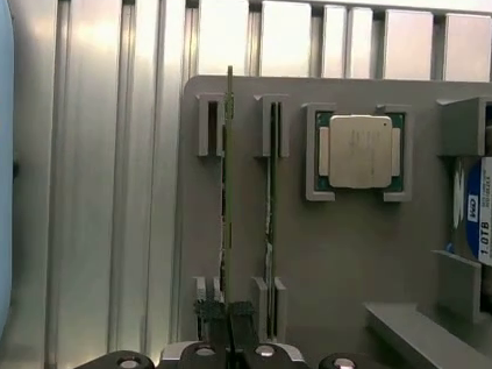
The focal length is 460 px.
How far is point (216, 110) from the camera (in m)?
0.260
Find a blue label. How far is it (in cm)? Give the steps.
Pixel: (475, 177)
Edges: (473, 167), (473, 254)
Size in the image = 254 - 167 = 87 px
True size ~ 5.0 cm
Distance from the camera = focal length * true size / size in the image = 460 * 5.0 / 87 = 26.4 cm
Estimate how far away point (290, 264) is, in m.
0.285
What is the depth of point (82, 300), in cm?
28.8
